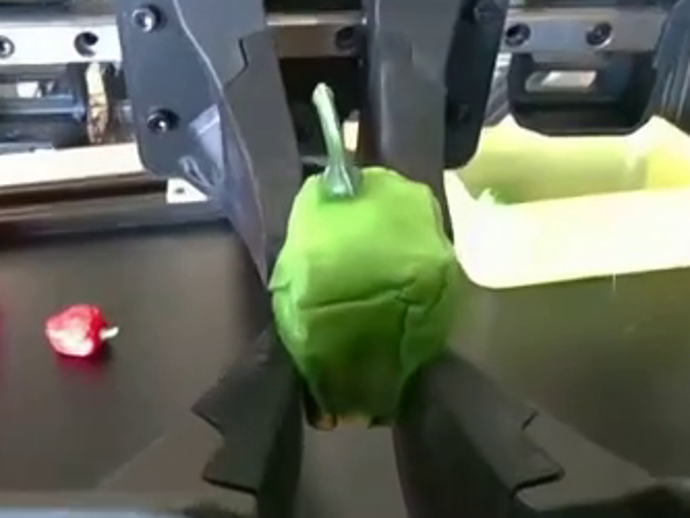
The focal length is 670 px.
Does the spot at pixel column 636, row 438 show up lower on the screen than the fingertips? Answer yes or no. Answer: yes
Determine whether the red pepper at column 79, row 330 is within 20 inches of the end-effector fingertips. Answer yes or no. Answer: yes
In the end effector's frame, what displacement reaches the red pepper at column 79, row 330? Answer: 5.6 inches left, 5.5 inches down, 11.0 inches forward
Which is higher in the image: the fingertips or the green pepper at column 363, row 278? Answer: the green pepper at column 363, row 278
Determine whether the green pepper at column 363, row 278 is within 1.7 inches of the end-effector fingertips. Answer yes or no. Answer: yes
